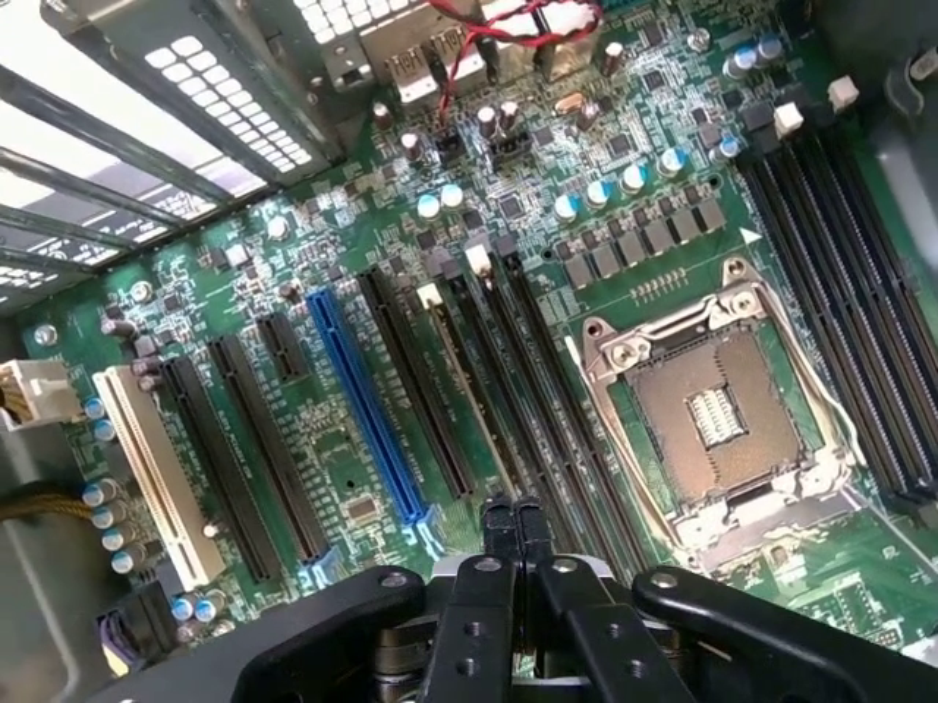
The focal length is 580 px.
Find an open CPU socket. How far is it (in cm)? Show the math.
Position in the image: (715, 415)
Opposite edges: (677, 311), (775, 535)
Size in pixels = √((775 - 677)² + (535 - 311)²) = 244 px
Real size ≈ 8.6 cm
Distance from the camera = focal length · real size / size in pixels = 580 · 8.6 / 244 = 20.4 cm
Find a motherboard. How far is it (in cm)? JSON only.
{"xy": [330, 467], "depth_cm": 21.8}
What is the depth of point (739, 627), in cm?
8.9
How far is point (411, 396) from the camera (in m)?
0.205
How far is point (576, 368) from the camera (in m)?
0.212
